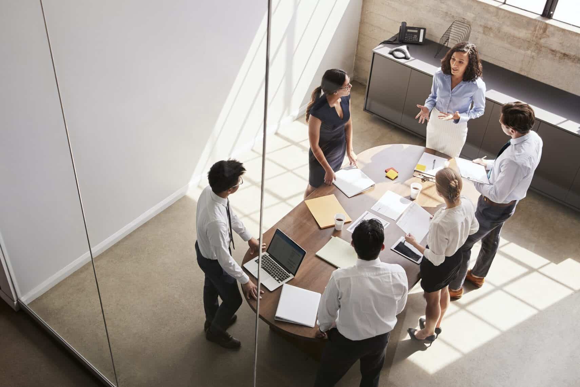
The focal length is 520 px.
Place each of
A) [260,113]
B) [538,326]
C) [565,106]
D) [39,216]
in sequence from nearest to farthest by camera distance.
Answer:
[260,113]
[39,216]
[538,326]
[565,106]

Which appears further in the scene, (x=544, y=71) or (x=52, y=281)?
(x=544, y=71)

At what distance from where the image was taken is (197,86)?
2.25 m

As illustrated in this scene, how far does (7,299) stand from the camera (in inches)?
144

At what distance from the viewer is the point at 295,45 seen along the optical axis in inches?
88.8

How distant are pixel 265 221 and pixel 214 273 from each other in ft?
1.30

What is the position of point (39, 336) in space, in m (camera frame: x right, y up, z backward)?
(-1.67, -0.95, -3.49)

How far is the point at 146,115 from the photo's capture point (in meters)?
2.47

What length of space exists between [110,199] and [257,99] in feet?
3.58

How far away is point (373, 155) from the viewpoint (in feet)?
12.3

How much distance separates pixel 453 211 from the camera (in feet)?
9.32

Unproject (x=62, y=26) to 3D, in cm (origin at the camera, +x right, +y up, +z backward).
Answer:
(-99, 73, -229)

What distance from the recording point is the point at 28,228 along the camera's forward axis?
2.98 m

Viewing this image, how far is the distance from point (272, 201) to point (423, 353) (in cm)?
178

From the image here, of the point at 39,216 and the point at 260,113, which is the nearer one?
the point at 260,113

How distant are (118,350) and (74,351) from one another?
2.30 feet

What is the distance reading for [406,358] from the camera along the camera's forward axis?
3.42m

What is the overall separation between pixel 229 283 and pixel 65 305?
121cm

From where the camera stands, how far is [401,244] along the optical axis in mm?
3215

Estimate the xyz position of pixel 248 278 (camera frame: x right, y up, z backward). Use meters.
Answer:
(-0.18, -0.37, -2.29)

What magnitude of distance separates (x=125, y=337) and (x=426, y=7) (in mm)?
4237

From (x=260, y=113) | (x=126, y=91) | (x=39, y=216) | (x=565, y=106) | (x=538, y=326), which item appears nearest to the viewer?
(x=260, y=113)

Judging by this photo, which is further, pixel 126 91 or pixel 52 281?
pixel 52 281
